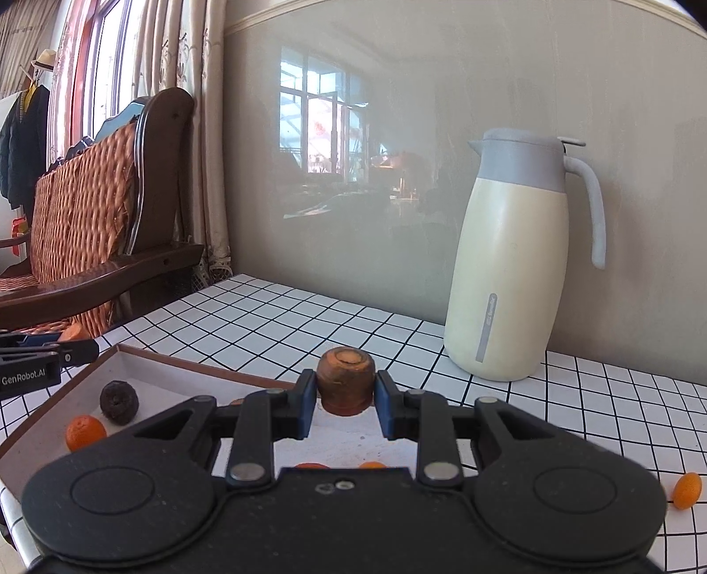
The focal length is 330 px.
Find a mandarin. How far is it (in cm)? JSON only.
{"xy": [85, 432], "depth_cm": 19.6}
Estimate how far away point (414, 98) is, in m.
0.408
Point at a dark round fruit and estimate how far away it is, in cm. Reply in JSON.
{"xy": [119, 402], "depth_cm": 24.8}
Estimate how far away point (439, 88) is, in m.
0.384
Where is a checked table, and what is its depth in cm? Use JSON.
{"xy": [274, 318], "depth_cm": 47.8}
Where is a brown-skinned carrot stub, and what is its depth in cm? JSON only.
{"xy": [346, 379], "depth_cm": 12.9}
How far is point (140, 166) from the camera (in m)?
0.505
